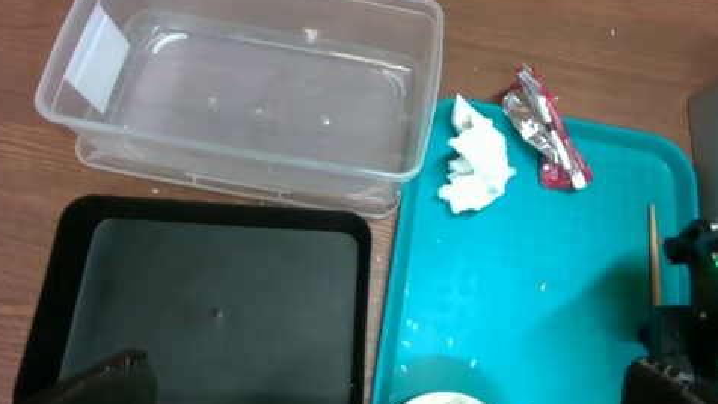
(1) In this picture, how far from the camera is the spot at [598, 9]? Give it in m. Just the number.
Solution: 0.58
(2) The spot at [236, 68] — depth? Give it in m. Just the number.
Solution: 0.53
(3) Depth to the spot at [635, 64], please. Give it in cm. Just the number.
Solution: 56
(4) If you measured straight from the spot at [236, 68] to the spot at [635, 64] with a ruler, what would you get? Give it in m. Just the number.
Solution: 0.46
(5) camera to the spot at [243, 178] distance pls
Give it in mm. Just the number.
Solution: 468
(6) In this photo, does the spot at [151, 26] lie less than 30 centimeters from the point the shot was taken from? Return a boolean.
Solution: False
